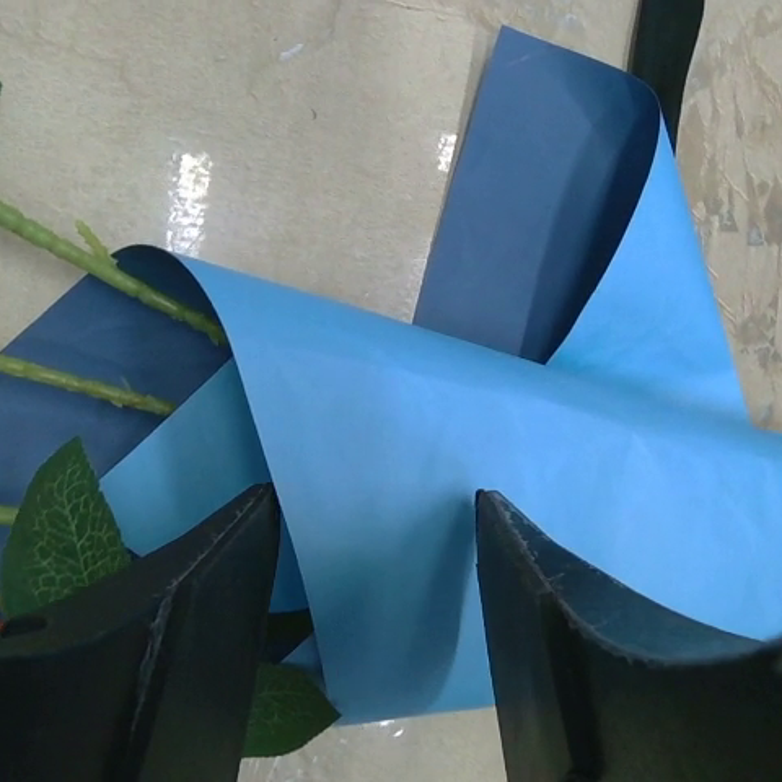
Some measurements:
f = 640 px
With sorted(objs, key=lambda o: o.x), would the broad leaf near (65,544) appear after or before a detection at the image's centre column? Before
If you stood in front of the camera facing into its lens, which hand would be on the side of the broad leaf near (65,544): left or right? Right
